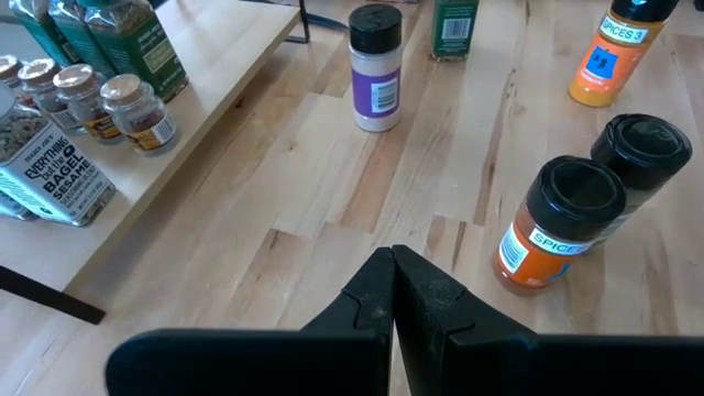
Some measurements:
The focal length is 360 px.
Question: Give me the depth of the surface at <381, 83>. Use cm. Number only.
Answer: 32.4

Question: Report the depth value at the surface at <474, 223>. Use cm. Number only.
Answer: 30.3

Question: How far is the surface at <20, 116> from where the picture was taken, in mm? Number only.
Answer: 215

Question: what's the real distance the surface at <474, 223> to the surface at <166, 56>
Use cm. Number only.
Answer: 32.4

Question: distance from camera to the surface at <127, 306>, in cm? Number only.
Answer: 27.9

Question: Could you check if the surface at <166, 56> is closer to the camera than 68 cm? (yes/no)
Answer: yes

